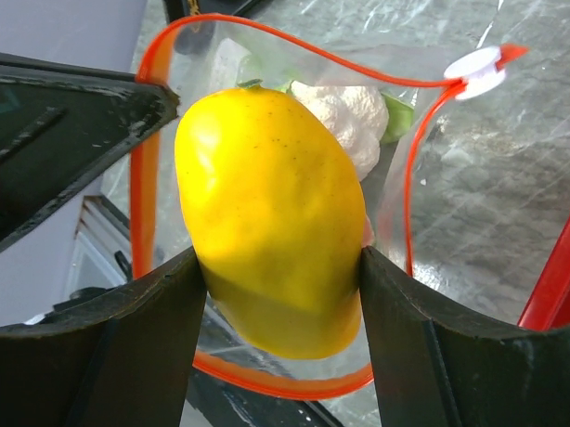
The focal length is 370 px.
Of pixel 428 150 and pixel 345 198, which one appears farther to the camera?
pixel 428 150

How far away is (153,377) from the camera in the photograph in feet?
0.308

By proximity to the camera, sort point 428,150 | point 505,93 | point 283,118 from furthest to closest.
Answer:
point 428,150 → point 505,93 → point 283,118

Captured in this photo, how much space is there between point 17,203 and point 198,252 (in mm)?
70

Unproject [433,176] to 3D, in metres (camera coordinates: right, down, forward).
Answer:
(0.129, -0.032, 0.314)

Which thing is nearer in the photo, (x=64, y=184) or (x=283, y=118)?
(x=283, y=118)

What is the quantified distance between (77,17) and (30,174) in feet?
1.783

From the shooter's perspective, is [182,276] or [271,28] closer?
[182,276]

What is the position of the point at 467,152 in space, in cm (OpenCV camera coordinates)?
(15.2, -5.1, 29.7)

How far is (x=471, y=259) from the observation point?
0.974ft

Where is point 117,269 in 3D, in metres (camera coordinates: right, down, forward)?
(-0.281, 0.094, 0.618)

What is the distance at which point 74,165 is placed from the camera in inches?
5.21

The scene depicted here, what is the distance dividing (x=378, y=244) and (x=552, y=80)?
0.189 metres

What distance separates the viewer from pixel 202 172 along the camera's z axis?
10.9 centimetres

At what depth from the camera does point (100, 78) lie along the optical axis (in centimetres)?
12.7

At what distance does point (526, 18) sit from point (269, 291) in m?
0.298

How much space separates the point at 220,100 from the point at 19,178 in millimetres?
80

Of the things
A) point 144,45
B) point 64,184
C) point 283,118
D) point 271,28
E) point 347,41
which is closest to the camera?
point 283,118

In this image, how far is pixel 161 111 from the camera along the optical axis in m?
0.132

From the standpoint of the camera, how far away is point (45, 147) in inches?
5.01

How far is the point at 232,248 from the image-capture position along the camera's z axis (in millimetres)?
115

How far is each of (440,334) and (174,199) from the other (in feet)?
1.659

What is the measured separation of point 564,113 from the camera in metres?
0.256
